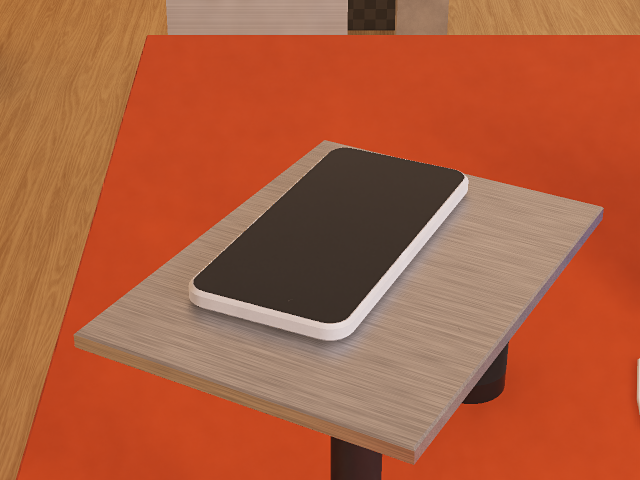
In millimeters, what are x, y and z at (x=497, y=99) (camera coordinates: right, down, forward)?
(177, -140, 1310)

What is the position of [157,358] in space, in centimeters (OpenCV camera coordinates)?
(-6.3, 4.6, 50.9)

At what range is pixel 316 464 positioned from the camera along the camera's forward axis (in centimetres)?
81.8

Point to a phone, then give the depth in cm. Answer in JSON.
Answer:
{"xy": [330, 244], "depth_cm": 57.0}

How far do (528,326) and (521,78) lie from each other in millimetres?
467

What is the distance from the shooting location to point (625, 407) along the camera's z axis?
2.854ft

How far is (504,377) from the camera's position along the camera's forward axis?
880 millimetres

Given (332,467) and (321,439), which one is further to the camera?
(321,439)

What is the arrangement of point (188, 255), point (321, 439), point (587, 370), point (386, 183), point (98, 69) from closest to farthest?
1. point (188, 255)
2. point (386, 183)
3. point (321, 439)
4. point (587, 370)
5. point (98, 69)

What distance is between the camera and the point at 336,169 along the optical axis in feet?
2.077

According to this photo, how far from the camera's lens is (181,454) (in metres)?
0.826

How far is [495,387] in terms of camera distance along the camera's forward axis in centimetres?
87.3

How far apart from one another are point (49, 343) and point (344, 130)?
991 mm

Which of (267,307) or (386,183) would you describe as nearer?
(267,307)

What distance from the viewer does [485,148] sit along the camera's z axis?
1.212m

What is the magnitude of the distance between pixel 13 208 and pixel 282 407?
6.800 ft

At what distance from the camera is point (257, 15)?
2.070m

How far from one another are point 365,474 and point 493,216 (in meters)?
0.134
